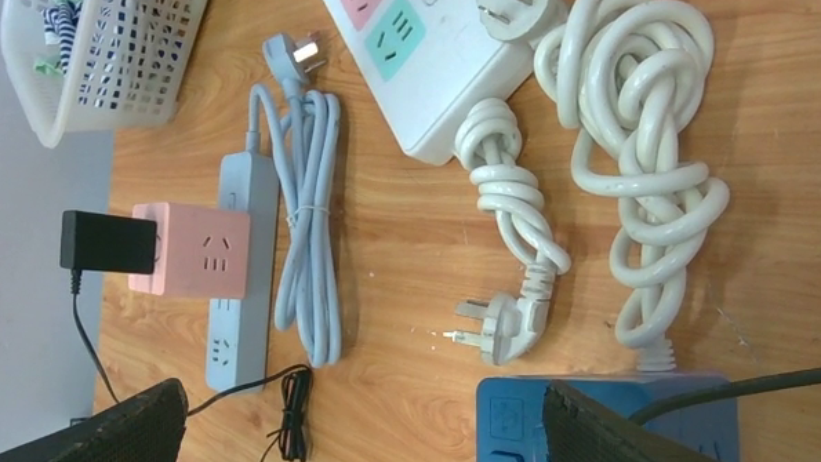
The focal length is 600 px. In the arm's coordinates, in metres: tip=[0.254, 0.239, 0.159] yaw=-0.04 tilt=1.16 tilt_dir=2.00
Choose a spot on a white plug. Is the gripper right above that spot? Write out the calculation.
White plug: pixel (511, 21)
Spot straight below the gripper: (496, 391)
Error right in the picture ≈ -0.018 m (measured parallel to the ground, though from here the point appears right of the landing spot)
Error up in the picture ≈ 0.149 m
Picture right, in the arm's axes = (cos(yaw), sin(yaw)) = (cos(-0.04), sin(-0.04)) = (0.999, -0.040)
Picture up, in the arm's axes = (-sin(yaw), cos(yaw)) = (0.040, 0.999)
Move = error right × picture right + error up × picture up = -0.018 × (0.999, -0.040) + 0.149 × (0.040, 0.999) = (-0.012, 0.150) m
New position = tip + move = (0.254, 0.239) + (-0.012, 0.150) = (0.242, 0.389) m
Length of the move = √((-0.012)² + 0.150²) = 0.150 m
Lined up (within 0.02 m)? 0.150 ≥ 0.02, so no
